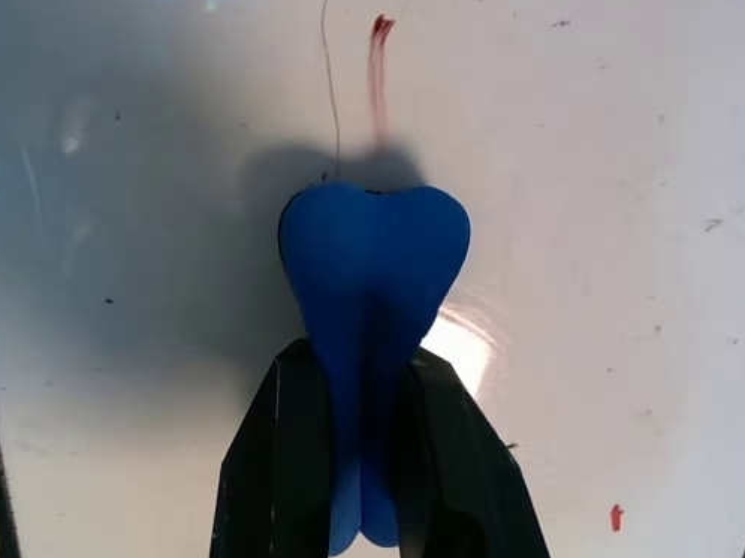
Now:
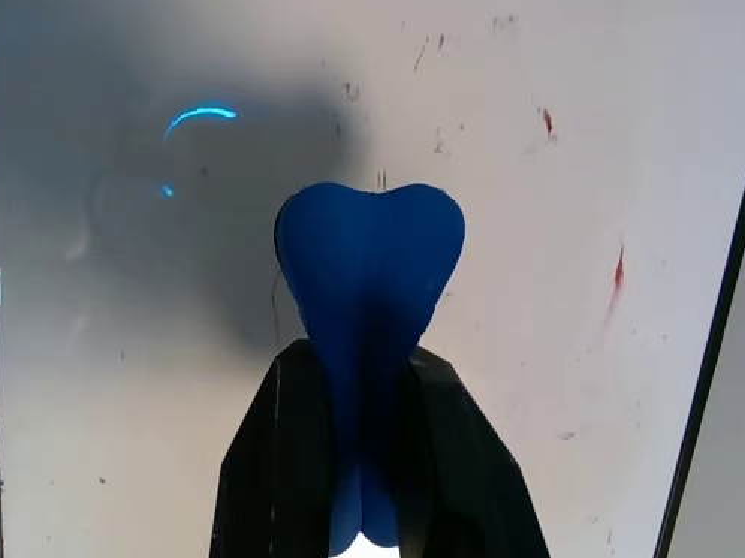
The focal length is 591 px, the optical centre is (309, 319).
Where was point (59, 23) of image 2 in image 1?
out of view
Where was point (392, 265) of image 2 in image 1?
moved
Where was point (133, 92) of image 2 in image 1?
out of view
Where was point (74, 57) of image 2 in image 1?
out of view
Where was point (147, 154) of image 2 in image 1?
out of view
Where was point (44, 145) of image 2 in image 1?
out of view
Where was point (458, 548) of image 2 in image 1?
on the gripper
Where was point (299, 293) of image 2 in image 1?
on the gripper
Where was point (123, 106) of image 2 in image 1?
out of view
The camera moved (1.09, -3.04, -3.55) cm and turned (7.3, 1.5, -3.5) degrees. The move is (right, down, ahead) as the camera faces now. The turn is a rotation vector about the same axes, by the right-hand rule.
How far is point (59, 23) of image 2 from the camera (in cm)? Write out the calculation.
In image 1: out of view, so can't triangulate
Depth by eye ~ 12.1 cm
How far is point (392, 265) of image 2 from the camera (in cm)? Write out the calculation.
In image 1: it moved, so can't triangulate
Depth by eye ~ 10.1 cm
